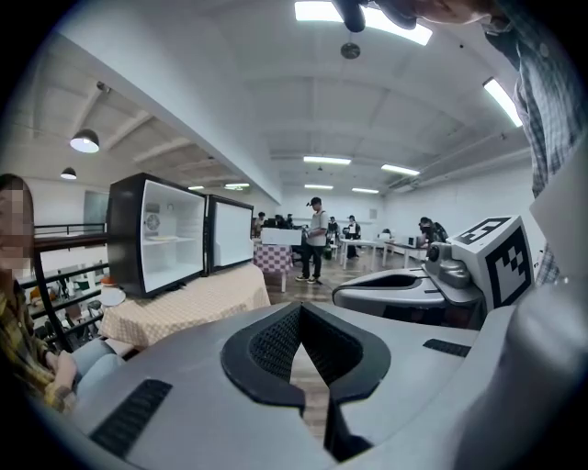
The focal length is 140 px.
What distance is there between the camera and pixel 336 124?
2.195m

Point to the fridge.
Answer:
(171,235)

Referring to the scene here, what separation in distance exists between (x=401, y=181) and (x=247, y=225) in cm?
511.1

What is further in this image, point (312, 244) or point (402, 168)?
point (402, 168)

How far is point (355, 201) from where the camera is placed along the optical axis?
465.5 centimetres

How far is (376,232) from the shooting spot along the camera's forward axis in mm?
4527

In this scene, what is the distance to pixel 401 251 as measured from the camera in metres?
4.564

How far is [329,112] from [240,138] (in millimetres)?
1695

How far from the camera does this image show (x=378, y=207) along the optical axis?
4.599m

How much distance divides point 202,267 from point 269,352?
2.757 feet

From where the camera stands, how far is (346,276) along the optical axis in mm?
2754

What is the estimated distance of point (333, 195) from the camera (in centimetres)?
463.4

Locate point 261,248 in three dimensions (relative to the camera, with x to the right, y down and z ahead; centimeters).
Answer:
(-52.5, 20.9, 200.7)

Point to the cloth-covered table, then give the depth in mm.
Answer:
(204, 298), 490 mm

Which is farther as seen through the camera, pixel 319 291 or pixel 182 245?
pixel 319 291

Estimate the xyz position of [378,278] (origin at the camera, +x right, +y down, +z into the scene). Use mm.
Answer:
(96, 52, 145)

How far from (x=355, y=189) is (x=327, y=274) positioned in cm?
332.3

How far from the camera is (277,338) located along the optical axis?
0.237 ft

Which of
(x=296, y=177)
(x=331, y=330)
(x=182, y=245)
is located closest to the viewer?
(x=331, y=330)
